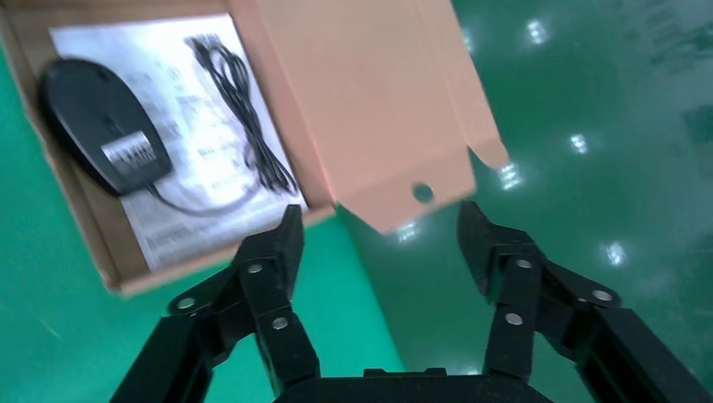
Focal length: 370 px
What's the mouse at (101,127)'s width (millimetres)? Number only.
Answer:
61
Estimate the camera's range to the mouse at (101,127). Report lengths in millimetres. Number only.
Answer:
263
